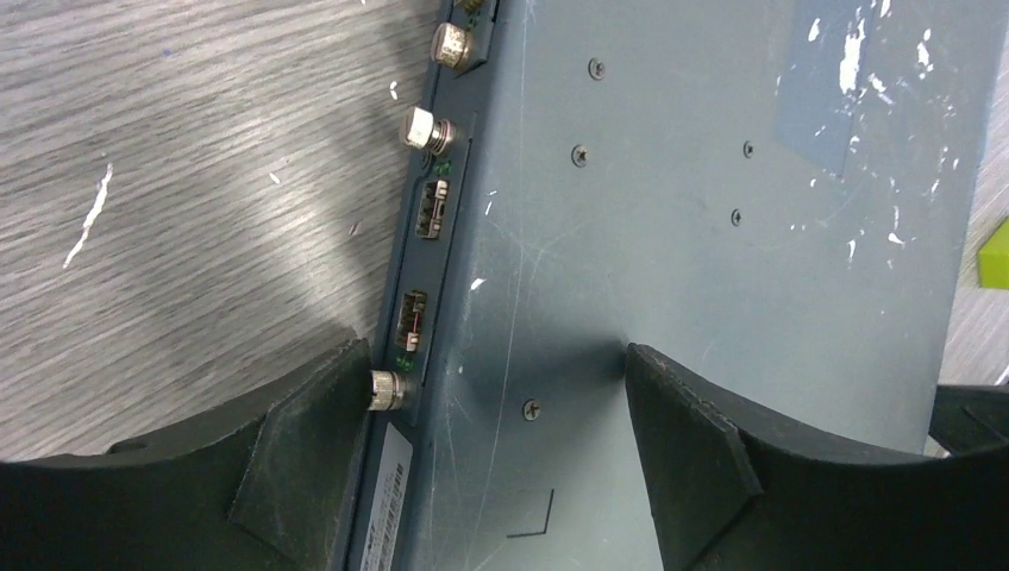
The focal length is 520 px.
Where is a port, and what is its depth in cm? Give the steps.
Location: (414, 300)
Edge pixels: (405, 350), (415, 290)
Size in pixels = sqrt((415 - 405)^2 + (350 - 290)^2) = 61 px
True size ≈ 1.6 cm
Depth = focal length * true size / size in pixels = 520 * 1.6 / 61 = 13.6 cm
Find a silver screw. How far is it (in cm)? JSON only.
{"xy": [531, 409], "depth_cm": 13.8}
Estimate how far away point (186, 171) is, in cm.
13.1
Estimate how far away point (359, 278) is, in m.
0.16
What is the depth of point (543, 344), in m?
0.14
